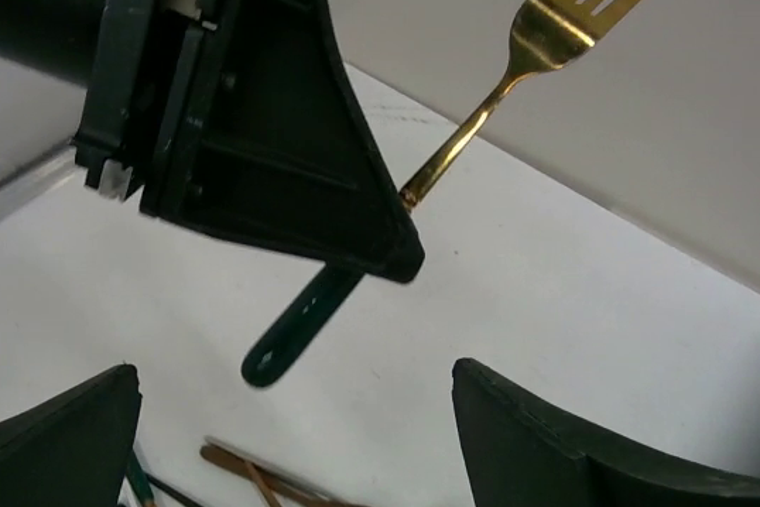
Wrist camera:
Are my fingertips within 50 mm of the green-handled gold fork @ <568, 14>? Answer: Nope
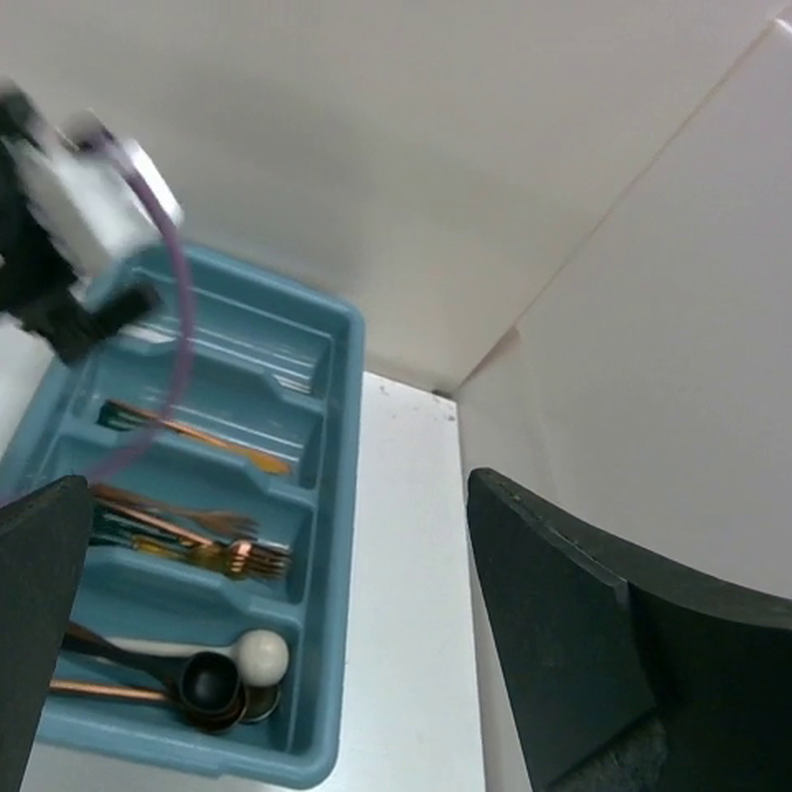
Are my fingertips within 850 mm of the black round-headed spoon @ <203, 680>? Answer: Yep
